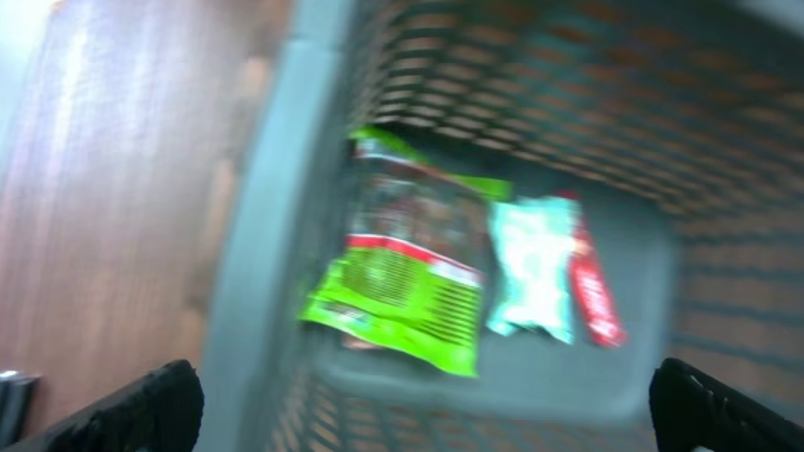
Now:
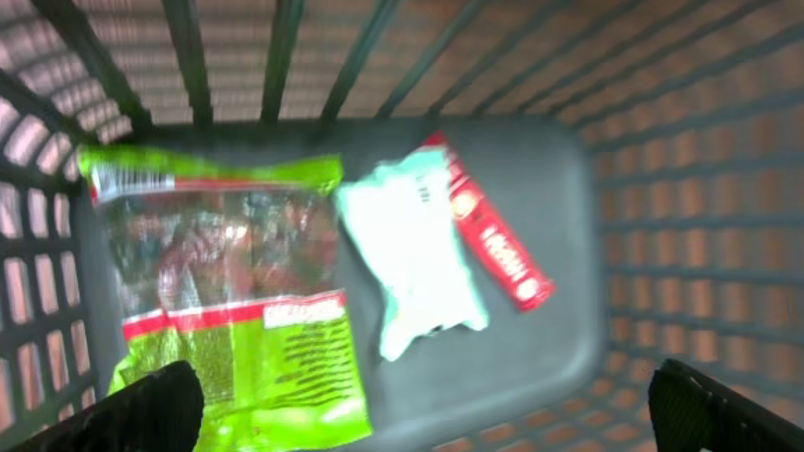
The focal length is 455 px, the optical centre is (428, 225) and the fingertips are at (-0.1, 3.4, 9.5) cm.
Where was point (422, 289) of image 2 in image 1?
[531, 293]
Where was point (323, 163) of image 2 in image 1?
[492, 182]
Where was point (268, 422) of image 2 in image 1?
[412, 335]
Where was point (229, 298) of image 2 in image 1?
[419, 244]
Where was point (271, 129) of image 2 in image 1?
[464, 149]
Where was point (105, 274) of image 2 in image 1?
[337, 203]
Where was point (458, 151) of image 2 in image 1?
[583, 208]
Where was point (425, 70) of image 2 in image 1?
[588, 142]
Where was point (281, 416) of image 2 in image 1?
[420, 336]
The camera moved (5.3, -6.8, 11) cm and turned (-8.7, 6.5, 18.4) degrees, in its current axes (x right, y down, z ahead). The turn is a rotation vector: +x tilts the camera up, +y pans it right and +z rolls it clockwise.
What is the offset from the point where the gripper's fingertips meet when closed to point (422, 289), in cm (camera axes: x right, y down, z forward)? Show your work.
Match in image 1: (531, 293)
Lens distortion: small
Without the rotation = (531, 293) rotated by (8.7, -6.5, -18.4) degrees = (483, 197)
Parallax in y = 197 - 289 = -92 px
Pixels from centre = 197 - 225 = -28 px
Depth = (focal length * move down - pixels from centre * move ahead) / parallax = (455 * (-6.8) - (-28) * 11) / (-92) = (-3094 - (-308)) / (-92) = -2786 / (-92) = 30.3 cm
Right of the camera = (x - centre x) * depth / focal length = (422 - 428) * 30.3 / 455 = -0.4 cm
Down from the camera = (y - centre y) * depth / focal length = (289 - 225) * 30.3 / 455 = 4.3 cm
From the fingertips = (right, down, depth) - fingertips = (-0.4, 4.3, 30.3) - (-0.1, 3.4, 9.5) = (-0.3, 0.9, 20.8) cm
Would closing now pinch that exact spot? no
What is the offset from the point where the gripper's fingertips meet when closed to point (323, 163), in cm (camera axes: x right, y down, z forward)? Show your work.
Match in image 1: (492, 182)
Lens distortion: small
Without the rotation = (492, 182) rotated by (8.7, -6.5, -18.4) degrees = (414, 102)
Parallax in x = 414 - 323 = 91 px
Pixels from centre = 414 - 428 = -14 px
Depth = (focal length * move right - pixels from centre * move ahead) / parallax = (455 * 5.3 - (-14) * 11) / 91 = (2411.5 - (-154)) / 91 = 2565.5 / 91 = 28.2 cm
Right of the camera = (x - centre x) * depth / focal length = (323 - 428) * 28.2 / 455 = -6.5 cm
Down from the camera = (y - centre y) * depth / focal length = (163 - 225) * 28.2 / 455 = -3.8 cm
From the fingertips = (right, down, depth) - fingertips = (-6.5, -3.8, 28.2) - (-0.1, 3.4, 9.5) = (-6.4, -7.2, 18.7) cm
Would closing now pinch that exact spot? no
